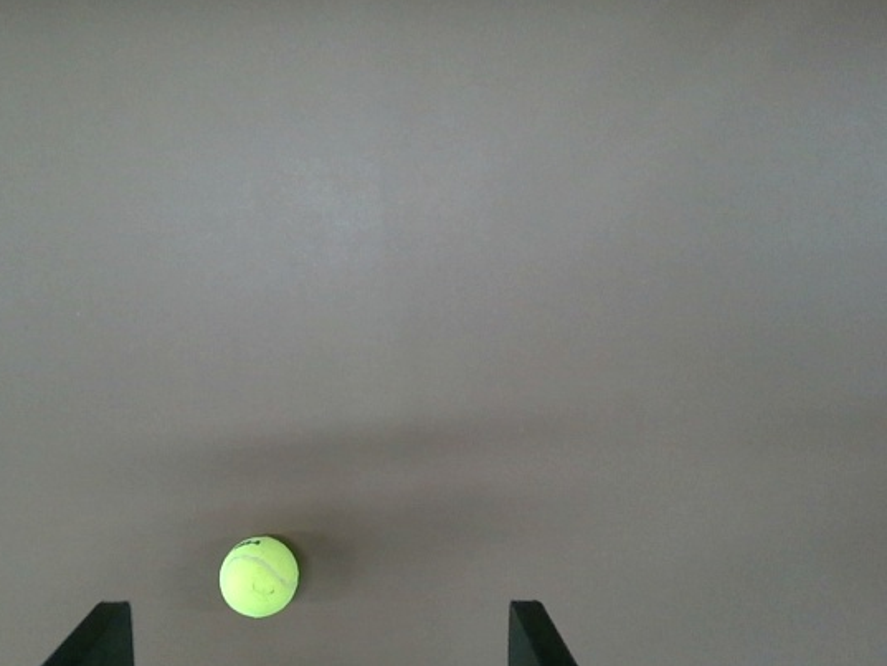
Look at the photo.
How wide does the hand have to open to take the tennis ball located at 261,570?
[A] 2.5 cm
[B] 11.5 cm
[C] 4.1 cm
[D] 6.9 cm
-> [D]
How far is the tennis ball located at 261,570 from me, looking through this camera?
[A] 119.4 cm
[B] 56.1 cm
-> [B]
